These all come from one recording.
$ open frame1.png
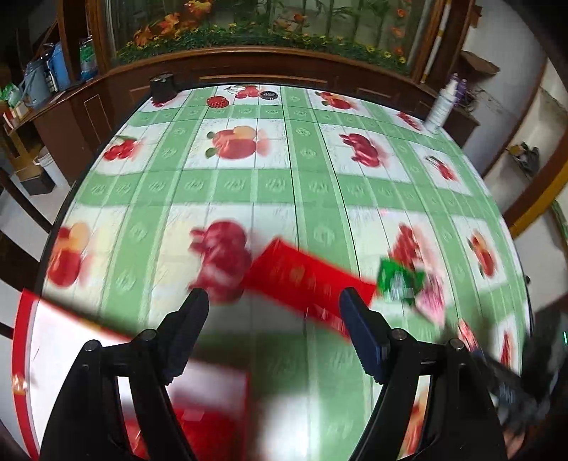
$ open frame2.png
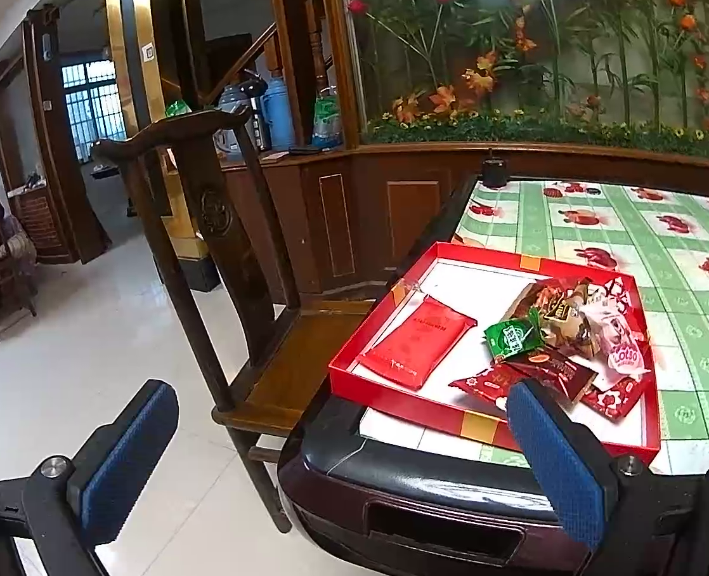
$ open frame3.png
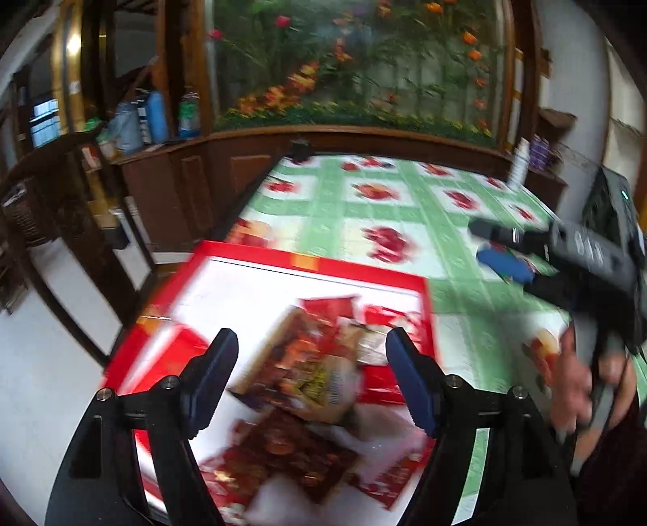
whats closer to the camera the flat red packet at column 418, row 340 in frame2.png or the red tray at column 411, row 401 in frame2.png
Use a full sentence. Looking at the flat red packet at column 418, row 340 in frame2.png and the red tray at column 411, row 401 in frame2.png, the camera sits closer to the red tray.
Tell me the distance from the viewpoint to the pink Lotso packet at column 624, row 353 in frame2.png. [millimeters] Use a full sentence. The image puts the pink Lotso packet at column 624, row 353 in frame2.png at a depth of 248 mm.
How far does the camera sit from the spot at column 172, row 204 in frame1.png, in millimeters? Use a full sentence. Along the camera's viewing axis, the spot at column 172, row 204 in frame1.png is 231 mm out.
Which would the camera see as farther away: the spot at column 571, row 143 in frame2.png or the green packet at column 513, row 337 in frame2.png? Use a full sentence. Comparing how far the spot at column 571, row 143 in frame2.png and the green packet at column 513, row 337 in frame2.png are from the camera, the farther is the spot at column 571, row 143 in frame2.png.
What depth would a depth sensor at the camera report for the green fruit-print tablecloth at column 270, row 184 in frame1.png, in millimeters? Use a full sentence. The distance between the lens and the green fruit-print tablecloth at column 270, row 184 in frame1.png is 257 mm.
